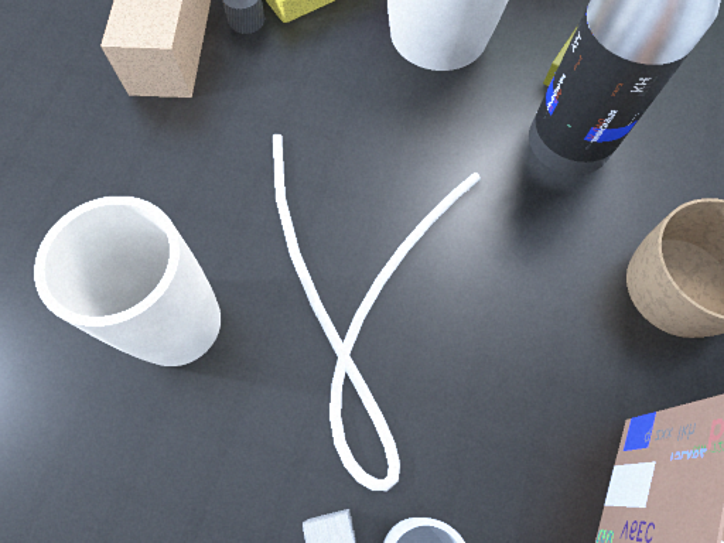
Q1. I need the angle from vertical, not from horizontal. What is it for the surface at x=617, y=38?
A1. around 0°

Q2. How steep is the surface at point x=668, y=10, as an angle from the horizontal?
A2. around 66°

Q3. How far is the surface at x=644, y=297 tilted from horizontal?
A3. around 83°

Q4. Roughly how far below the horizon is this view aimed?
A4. around 68°

